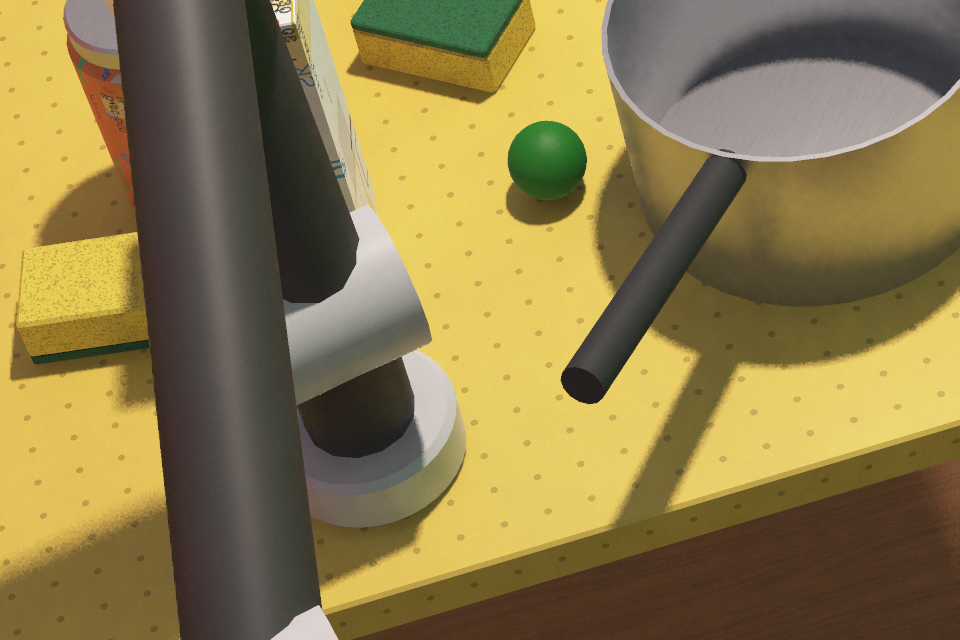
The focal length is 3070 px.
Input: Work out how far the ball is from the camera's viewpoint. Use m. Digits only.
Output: 1.63
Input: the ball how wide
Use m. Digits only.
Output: 0.04
